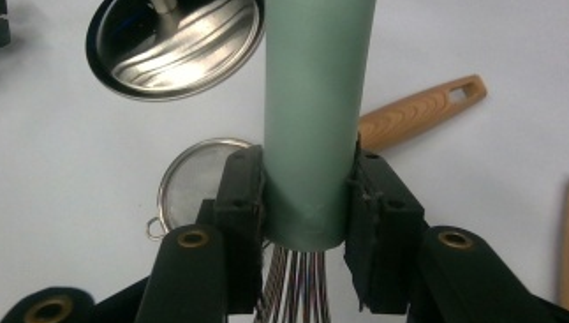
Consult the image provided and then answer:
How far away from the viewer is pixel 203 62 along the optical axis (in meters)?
0.276

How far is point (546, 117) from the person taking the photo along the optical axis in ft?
0.783

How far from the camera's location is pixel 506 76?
0.253 metres

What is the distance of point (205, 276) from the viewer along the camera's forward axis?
0.061m

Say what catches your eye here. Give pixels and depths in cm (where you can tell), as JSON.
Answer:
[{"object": "wooden handle", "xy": [421, 110], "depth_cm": 22.7}, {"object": "small mesh strainer", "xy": [194, 182]}, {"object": "pale green handle", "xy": [317, 83], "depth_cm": 8.1}]

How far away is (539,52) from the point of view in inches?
10.17

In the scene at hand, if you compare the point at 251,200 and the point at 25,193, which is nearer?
the point at 251,200

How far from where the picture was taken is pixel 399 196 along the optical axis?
0.079 m

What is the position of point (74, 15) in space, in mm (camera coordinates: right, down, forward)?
(-179, -125, 315)

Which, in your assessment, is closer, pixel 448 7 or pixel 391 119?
pixel 391 119

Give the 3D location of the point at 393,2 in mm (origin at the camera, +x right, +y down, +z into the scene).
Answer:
(80, -117, 287)

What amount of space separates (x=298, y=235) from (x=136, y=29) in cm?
26.4

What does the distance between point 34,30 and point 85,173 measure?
157mm

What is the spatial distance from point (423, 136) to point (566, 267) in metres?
0.097

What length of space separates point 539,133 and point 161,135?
23.7 centimetres

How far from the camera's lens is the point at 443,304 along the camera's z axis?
6.3cm

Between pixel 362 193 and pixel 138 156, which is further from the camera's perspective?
pixel 138 156

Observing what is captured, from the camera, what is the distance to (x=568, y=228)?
0.201 m
